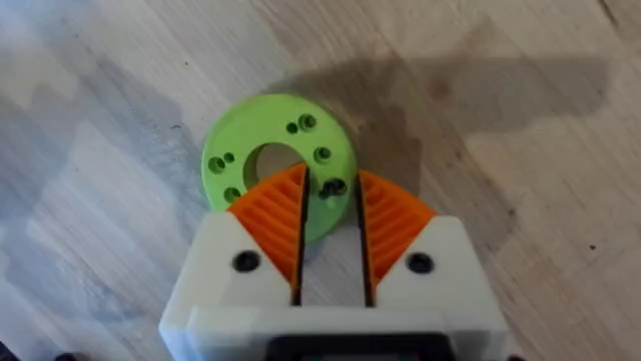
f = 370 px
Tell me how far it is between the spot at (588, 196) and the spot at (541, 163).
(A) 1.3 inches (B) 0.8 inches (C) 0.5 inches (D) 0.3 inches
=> (A)
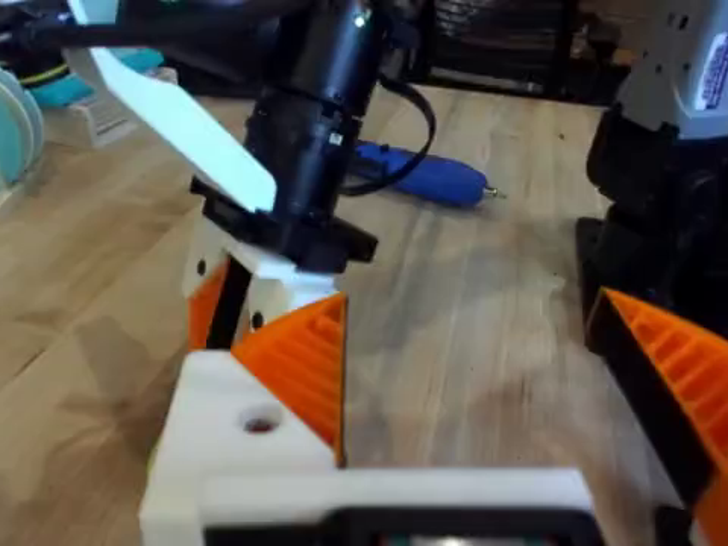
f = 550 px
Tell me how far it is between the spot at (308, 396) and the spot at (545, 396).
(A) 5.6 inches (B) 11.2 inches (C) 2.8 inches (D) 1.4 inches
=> (B)
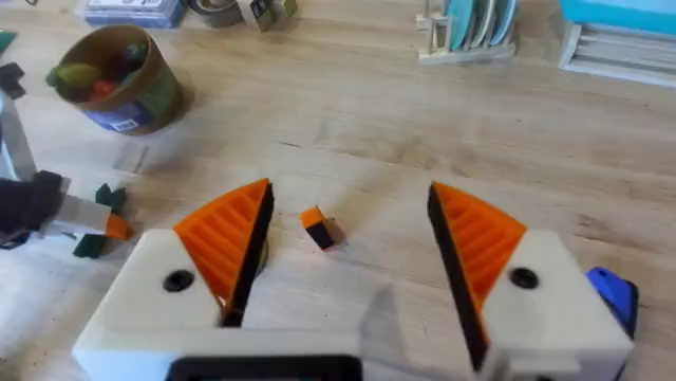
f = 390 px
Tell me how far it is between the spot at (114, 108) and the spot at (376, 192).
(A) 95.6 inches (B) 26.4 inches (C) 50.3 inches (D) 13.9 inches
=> (D)
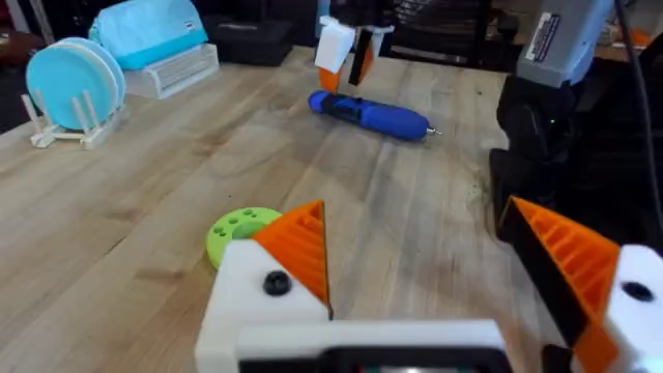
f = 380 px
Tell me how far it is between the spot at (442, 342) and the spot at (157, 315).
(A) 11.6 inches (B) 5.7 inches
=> (A)
